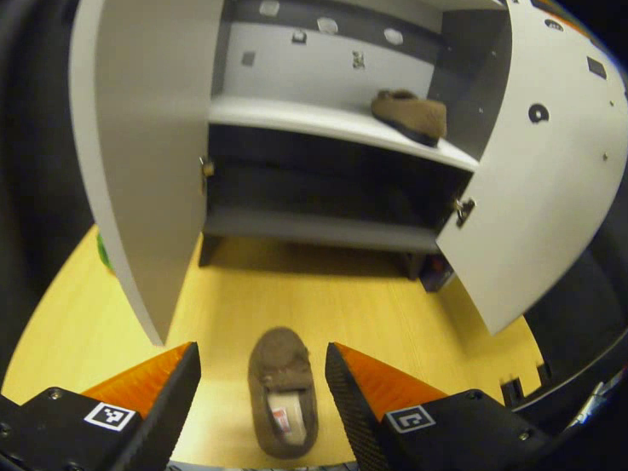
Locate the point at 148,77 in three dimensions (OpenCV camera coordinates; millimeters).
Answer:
(-99, -116, 122)

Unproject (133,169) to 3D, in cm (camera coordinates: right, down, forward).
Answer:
(-11.3, -4.9, 14.0)

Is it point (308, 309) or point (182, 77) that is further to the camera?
point (308, 309)

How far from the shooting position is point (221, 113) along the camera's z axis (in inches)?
12.91

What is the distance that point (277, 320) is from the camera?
1.457 feet

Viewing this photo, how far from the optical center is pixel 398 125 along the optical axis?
418mm

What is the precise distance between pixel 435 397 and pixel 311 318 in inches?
15.74

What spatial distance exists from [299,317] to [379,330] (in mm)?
154

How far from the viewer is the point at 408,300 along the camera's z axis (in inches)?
21.68

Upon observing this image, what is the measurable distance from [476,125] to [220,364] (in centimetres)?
64.5

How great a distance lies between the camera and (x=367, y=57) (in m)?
0.495

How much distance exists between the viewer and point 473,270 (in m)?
0.401

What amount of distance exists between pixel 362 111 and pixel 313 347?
585 millimetres

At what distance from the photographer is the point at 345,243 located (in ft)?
1.564

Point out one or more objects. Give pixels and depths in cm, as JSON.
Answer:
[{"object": "cabinet shelf", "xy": [334, 123], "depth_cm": 38.4}, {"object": "floor", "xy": [281, 390], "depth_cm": 29.6}]

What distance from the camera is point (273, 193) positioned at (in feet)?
1.806

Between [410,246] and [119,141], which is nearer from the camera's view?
[119,141]

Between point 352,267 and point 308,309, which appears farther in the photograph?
point 352,267
